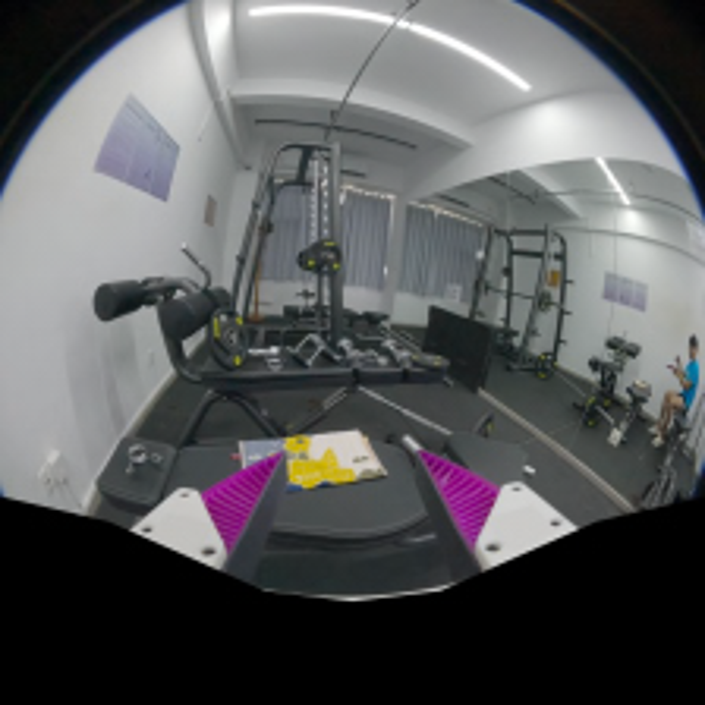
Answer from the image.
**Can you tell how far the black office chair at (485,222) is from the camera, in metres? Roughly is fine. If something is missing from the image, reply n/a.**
n/a

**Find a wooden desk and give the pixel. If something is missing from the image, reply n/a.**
n/a

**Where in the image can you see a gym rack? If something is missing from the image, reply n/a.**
(335,237)

